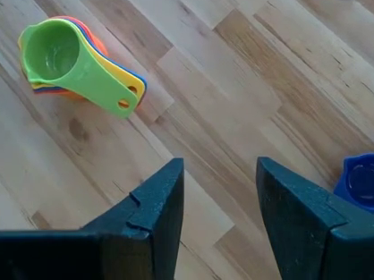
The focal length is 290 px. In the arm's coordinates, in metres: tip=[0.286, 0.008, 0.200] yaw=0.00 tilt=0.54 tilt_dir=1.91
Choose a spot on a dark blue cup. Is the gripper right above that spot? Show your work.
Dark blue cup: at (371, 180)
Spot straight below the gripper: (243, 164)
Error right in the picture ≈ 0.126 m
Error up in the picture ≈ -0.016 m
Picture right, in the arm's axes = (cos(yaw), sin(yaw)) = (cos(0.00), sin(0.00)) = (1.000, 0.000)
Picture up, in the arm's axes = (-sin(yaw), cos(yaw)) = (0.000, 1.000)
Move = error right × picture right + error up × picture up = 0.126 × (1.000, 0.000) + (-0.016) × (0.000, 1.000) = (0.126, -0.016) m
Goal = tip + move = (0.286, 0.008) + (0.126, -0.016) = (0.412, -0.008) m
Length of the move = √(0.126² + (-0.016)²) = 0.127 m
Lined up (within 0.02 m)? 0.127 ≥ 0.02, so no
